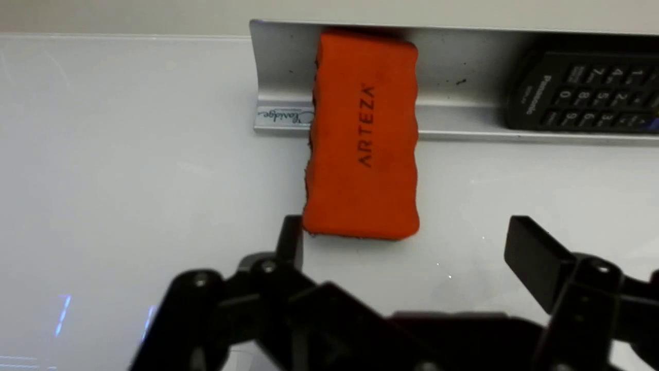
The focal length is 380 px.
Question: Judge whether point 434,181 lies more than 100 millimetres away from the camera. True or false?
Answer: True.

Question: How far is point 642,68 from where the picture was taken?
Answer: 202 millimetres.

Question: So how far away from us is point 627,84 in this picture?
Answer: 209 millimetres.

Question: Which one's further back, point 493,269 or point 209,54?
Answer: Point 209,54.

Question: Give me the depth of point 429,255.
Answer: 208 millimetres.

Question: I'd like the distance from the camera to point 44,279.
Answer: 193 millimetres.

